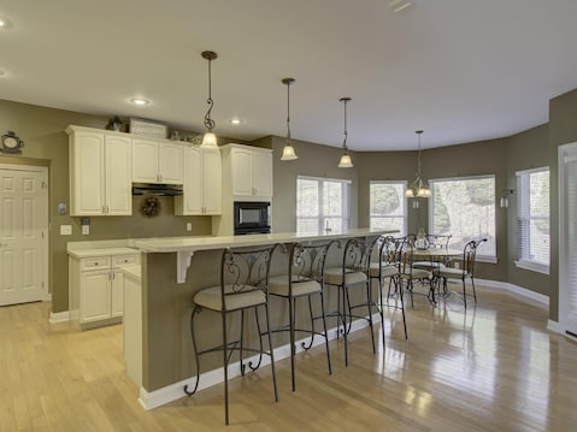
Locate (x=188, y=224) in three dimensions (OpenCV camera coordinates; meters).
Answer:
(-1.63, 0.14, 5.40)

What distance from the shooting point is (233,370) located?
283 cm

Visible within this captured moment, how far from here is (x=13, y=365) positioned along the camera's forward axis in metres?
2.89

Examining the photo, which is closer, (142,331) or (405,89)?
(142,331)

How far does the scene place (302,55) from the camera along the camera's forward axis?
2.96 meters

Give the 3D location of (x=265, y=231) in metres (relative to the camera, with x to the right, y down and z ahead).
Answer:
(-0.41, 0.26, 5.79)

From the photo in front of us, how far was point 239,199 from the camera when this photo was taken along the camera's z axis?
534cm

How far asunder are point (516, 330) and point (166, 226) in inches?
186

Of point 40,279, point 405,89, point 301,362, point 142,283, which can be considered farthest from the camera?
point 40,279

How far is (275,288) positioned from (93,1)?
7.86 feet

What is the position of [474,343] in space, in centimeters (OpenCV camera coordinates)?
(191, 132, 375)

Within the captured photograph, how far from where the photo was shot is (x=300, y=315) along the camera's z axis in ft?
11.4

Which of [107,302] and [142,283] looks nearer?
[142,283]

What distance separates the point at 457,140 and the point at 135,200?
19.0ft

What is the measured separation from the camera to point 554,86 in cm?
395

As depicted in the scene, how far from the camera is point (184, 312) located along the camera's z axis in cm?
254

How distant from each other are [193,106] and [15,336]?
11.0ft

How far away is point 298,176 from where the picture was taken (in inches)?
254

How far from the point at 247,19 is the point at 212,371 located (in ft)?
8.72

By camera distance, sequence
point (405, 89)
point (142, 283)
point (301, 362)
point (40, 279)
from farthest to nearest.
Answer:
point (40, 279)
point (405, 89)
point (301, 362)
point (142, 283)

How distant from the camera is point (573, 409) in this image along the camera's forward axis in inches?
101

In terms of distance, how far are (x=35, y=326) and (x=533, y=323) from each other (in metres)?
6.08

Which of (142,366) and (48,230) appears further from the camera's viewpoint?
(48,230)
